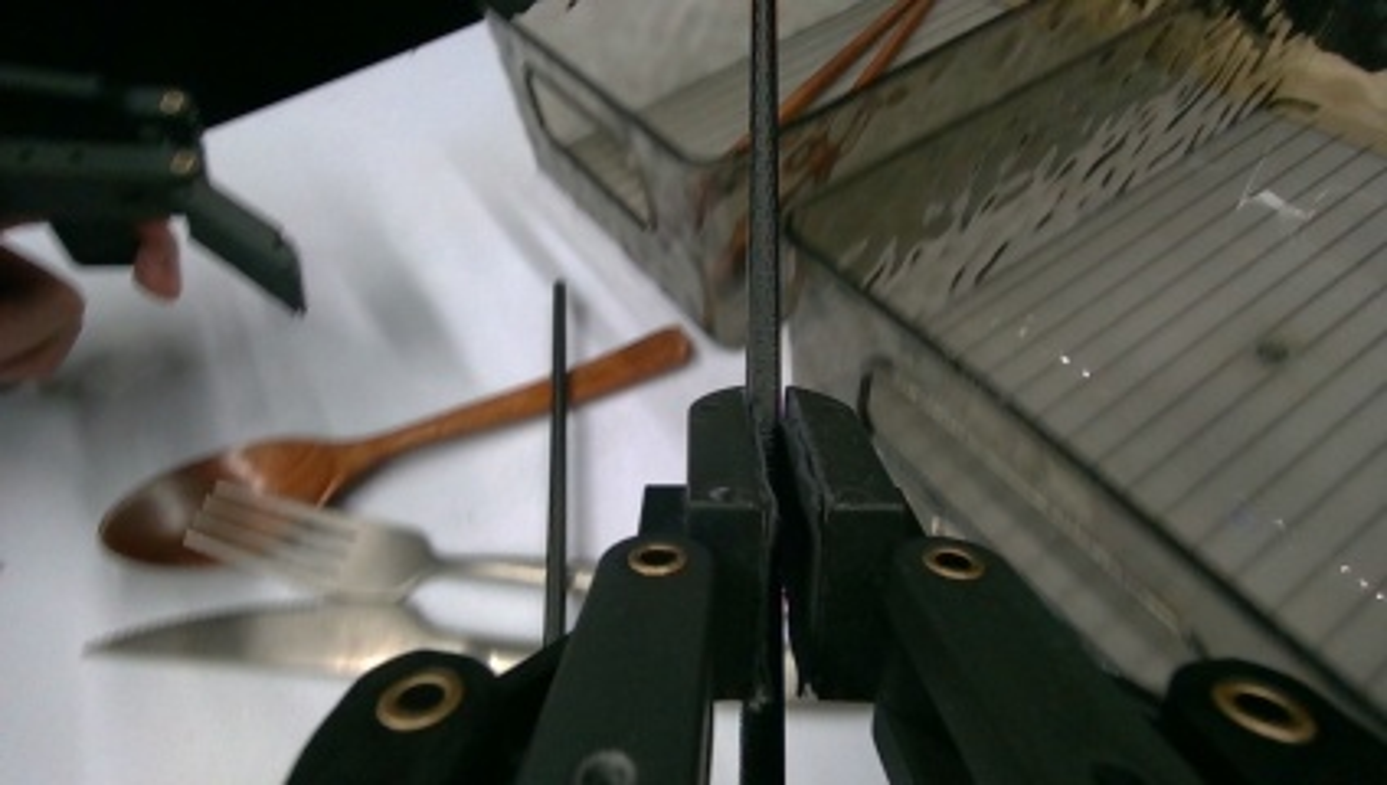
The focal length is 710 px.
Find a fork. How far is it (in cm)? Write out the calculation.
Location: (354, 557)
Edges: (355, 598), (373, 522)
Apparent span = sqrt((373 - 355)**2 + (598 - 522)**2) = 78 px
Physical span ~ 2.3 cm
Depth = focal length * physical span / apparent span = 710 * 2.3 / 78 = 20.9 cm
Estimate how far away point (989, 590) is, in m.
0.065
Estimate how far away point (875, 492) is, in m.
0.073
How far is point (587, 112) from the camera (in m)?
0.222
